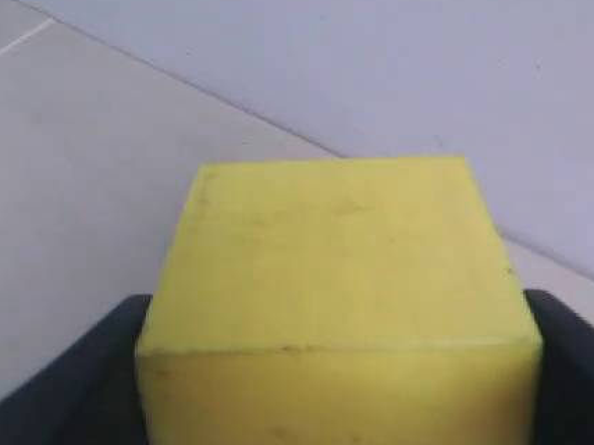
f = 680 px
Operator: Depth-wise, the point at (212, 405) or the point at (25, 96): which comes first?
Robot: point at (212, 405)
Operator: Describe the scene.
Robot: A yellow block fills much of the lower part of the view, with dark gripper fingers on either side of it. Behind it are a plain greyish surface and a pale, bluish-grey area, meeting along a diagonal line.
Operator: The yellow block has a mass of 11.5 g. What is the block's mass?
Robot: The block's mass is 11.5 g.
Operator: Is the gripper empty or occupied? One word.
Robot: Occupied
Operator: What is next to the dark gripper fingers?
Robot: A yellow block is between the dark gripper fingers.
